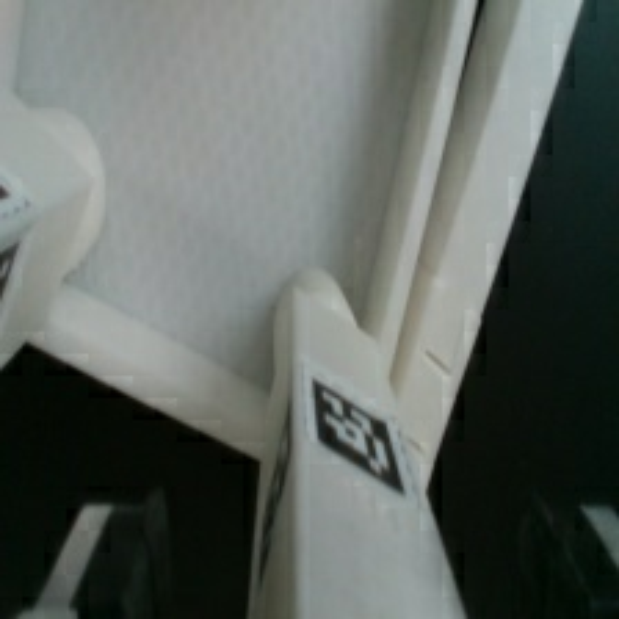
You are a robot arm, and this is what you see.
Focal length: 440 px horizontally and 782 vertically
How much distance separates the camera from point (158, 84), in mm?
164 mm
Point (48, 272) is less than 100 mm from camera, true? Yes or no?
No
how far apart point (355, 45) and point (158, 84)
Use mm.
75 mm
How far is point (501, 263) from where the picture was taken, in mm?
193 mm
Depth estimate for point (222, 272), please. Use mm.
176 mm
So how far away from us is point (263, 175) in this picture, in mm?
173 mm
